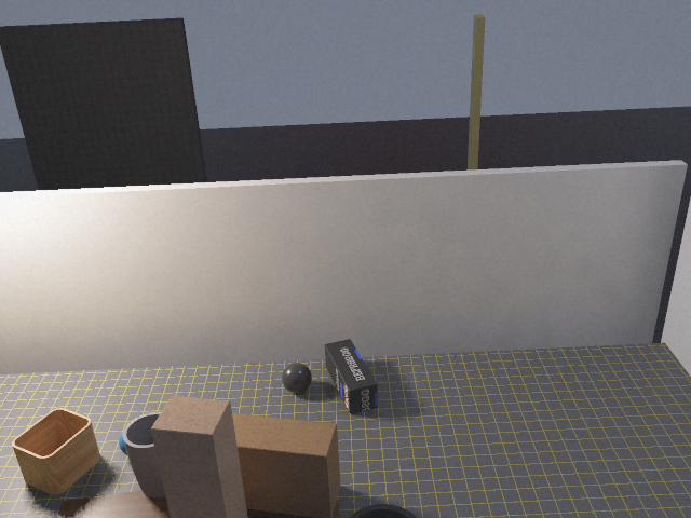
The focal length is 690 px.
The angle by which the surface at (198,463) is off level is 90°.
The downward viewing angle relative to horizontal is 28°.
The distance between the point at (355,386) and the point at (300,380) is 8 cm.
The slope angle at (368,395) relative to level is 90°.
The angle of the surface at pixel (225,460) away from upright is 0°.
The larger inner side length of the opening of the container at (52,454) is 7 cm.
